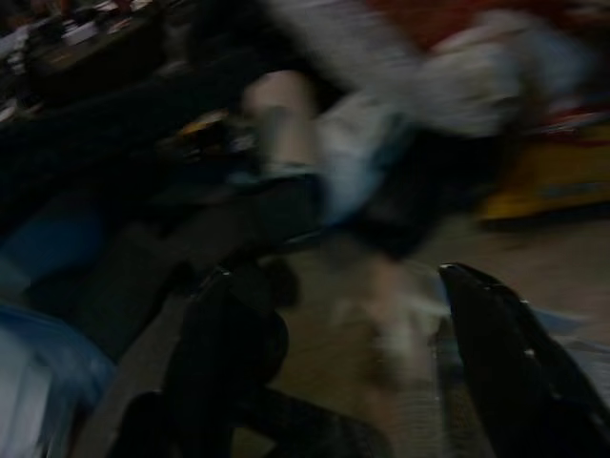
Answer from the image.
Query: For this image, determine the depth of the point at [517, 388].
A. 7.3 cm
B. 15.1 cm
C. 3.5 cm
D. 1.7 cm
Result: A. 7.3 cm
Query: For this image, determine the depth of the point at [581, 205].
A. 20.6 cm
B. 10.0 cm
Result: A. 20.6 cm
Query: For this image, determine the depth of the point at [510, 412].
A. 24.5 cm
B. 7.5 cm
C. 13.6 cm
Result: B. 7.5 cm
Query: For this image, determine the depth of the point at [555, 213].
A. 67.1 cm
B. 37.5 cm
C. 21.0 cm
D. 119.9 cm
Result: C. 21.0 cm
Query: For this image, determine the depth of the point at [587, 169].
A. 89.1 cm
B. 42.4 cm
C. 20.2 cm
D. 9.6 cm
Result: C. 20.2 cm
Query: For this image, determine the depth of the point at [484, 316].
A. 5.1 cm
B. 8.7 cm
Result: B. 8.7 cm
